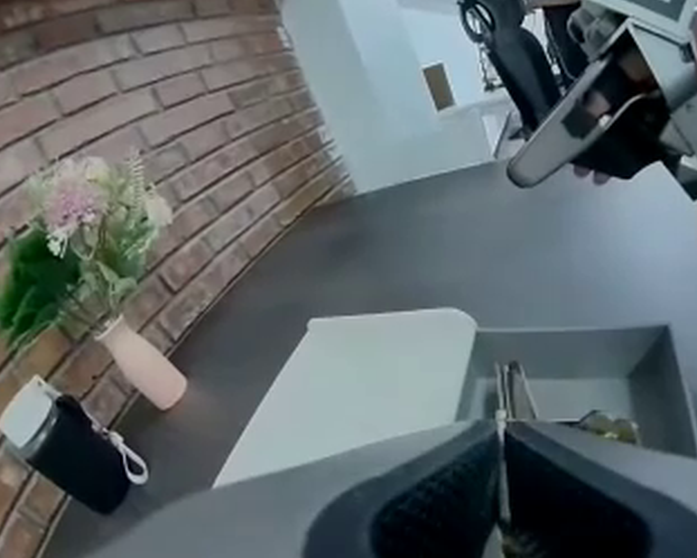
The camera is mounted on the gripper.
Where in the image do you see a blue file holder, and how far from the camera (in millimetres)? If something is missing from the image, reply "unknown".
unknown

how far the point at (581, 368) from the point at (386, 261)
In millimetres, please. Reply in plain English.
That's roughly 332 mm.

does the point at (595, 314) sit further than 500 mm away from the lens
no

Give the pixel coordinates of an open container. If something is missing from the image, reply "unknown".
(590, 346)

